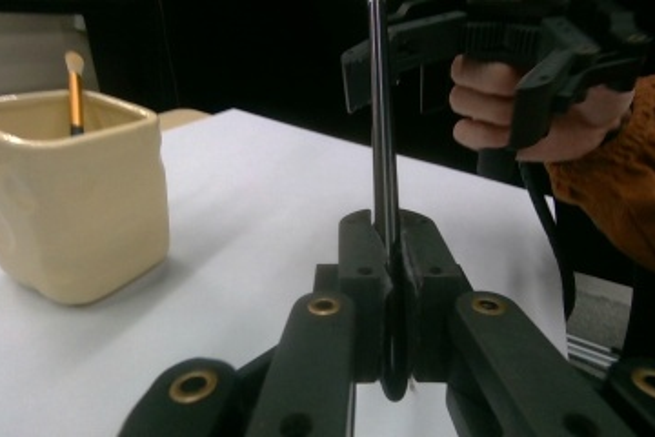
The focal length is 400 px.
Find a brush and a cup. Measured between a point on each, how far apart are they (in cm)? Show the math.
Brush: pixel (73, 60), depth ≈ 25.6 cm
Cup: pixel (68, 192), depth ≈ 20.3 cm
Difference in the image plane ≈ 9.6 cm
Depth difference = 25.6 - 20.3 = 5.3 cm
Straight-line distance = √(difference in the image plane² + depth difference²) = √(9.6² + 5.3²) = 11.0 cm
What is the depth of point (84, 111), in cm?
26.3
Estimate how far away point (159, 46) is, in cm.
124.9
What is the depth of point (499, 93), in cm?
22.1
